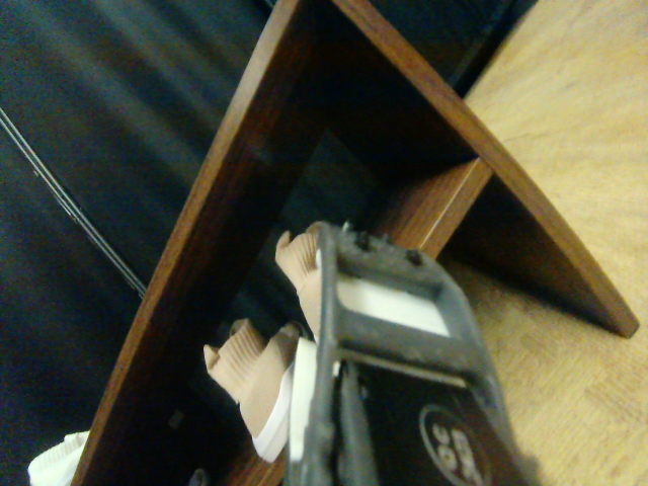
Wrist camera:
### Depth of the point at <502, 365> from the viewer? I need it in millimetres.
219

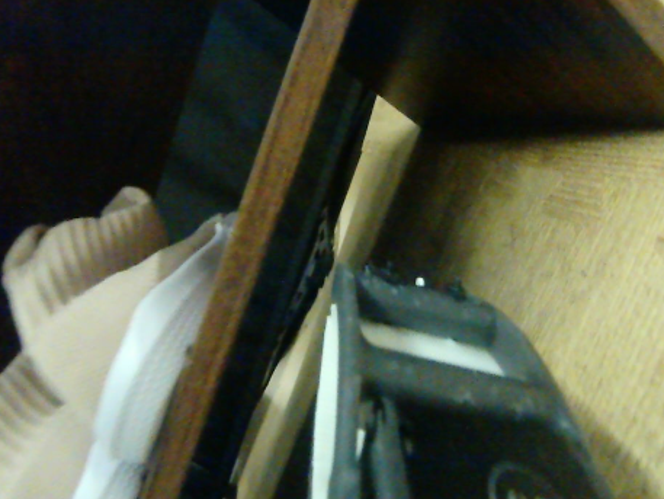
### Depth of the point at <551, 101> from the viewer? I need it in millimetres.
168

